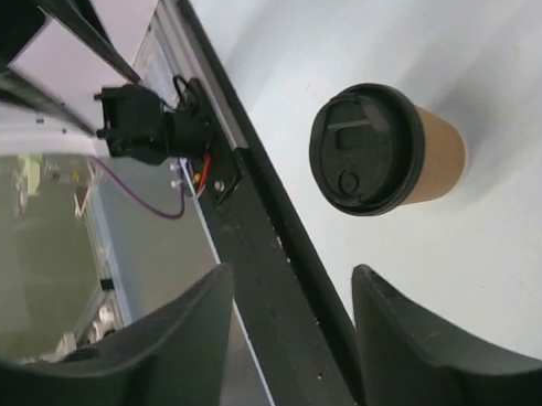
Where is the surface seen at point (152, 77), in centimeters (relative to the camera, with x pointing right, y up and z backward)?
(-20.7, 21.9, -77.9)

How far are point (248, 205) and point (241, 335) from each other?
169 millimetres

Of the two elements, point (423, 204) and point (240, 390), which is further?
point (240, 390)

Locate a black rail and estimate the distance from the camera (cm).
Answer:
(268, 242), 51.6 cm

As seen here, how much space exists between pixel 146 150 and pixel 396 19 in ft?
1.06

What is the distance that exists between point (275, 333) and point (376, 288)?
0.41 m

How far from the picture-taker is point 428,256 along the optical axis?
354 mm

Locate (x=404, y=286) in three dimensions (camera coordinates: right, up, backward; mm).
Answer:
(118, -73, -372)

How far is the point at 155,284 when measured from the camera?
76.3cm

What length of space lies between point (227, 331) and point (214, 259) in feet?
1.57

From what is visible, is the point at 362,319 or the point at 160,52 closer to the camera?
the point at 362,319

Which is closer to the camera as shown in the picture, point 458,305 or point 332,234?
point 458,305

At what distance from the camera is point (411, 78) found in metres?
0.37

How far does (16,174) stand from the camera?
35.86 inches

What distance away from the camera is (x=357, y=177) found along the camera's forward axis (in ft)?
0.93

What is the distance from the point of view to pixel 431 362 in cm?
6.5

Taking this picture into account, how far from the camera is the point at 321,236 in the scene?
1.487ft

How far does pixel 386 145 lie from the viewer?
265 millimetres
